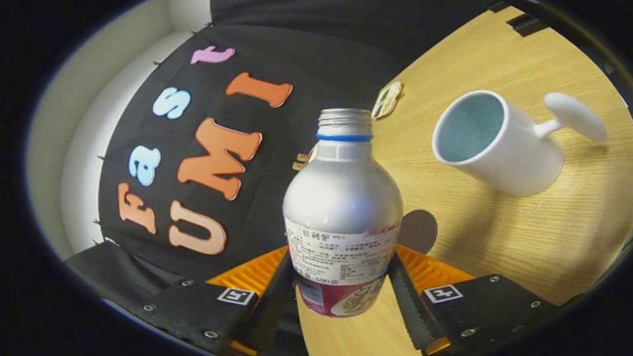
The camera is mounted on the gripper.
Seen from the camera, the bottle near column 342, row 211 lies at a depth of 8.8 centimetres.
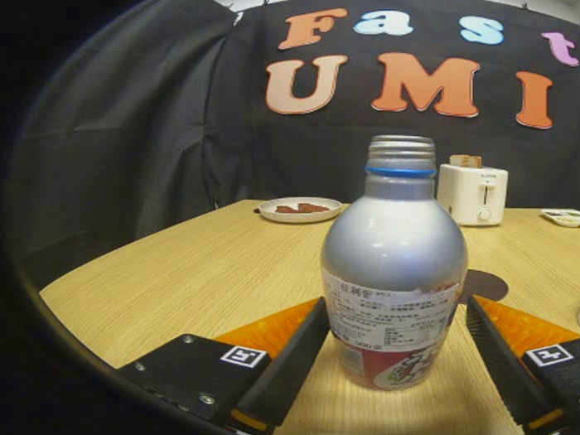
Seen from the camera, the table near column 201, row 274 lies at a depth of 31.8 centimetres.
